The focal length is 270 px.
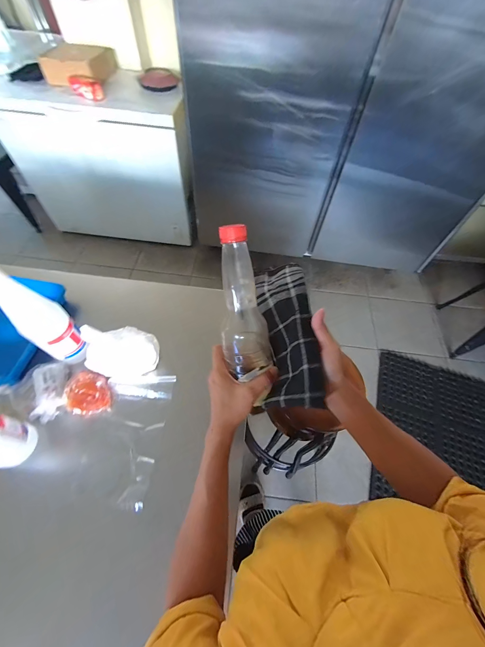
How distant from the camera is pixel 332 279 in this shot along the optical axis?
176.7 centimetres

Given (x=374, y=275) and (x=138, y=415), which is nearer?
(x=138, y=415)

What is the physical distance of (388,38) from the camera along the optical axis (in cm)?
91.8

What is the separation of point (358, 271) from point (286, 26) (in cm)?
123.3

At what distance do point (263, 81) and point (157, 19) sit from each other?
3.015 ft

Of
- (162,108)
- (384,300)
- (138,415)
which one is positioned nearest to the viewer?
(138,415)

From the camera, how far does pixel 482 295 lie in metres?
1.630

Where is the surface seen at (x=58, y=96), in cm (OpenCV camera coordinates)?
(-90.3, -110.9, 129.7)

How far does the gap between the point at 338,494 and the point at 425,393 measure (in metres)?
0.694

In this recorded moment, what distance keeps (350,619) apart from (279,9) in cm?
150.3

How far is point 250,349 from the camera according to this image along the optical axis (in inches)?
16.11

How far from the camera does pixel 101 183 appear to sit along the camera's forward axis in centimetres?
163.9

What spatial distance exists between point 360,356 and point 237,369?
1309 mm

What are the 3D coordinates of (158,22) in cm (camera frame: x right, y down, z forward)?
(-46.6, -166.9, 147.4)

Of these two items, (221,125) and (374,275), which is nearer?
(221,125)

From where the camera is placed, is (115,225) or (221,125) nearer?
(221,125)

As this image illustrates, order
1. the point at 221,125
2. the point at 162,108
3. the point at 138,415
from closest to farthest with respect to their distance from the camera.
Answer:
1. the point at 138,415
2. the point at 221,125
3. the point at 162,108

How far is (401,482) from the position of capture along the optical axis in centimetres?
33.2

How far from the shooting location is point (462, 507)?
279mm

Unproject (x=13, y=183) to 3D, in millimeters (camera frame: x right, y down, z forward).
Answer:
(-1553, -950, 1802)

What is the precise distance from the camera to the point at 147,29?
4.930 ft

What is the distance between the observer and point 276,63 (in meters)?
1.069

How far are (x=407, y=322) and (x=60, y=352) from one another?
1719 millimetres
